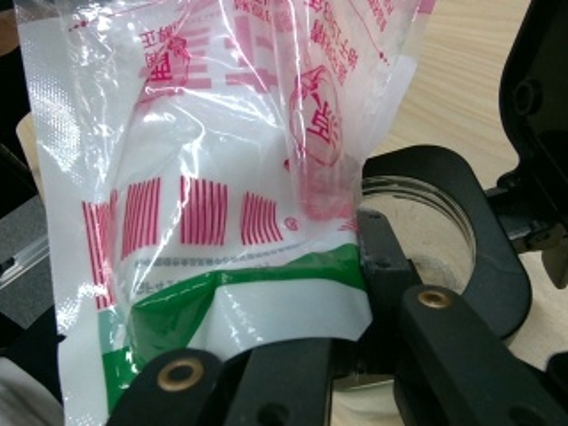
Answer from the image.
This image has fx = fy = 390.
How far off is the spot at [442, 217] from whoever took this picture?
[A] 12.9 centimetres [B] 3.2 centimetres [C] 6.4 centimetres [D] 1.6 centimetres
A
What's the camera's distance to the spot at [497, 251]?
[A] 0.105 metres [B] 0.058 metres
A
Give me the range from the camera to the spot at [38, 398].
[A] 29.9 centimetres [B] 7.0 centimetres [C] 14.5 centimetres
A
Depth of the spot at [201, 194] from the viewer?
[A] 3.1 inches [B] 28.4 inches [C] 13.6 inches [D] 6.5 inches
A
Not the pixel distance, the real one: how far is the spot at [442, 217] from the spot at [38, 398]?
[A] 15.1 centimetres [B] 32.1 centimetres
B
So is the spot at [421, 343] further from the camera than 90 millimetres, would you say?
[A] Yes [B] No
B
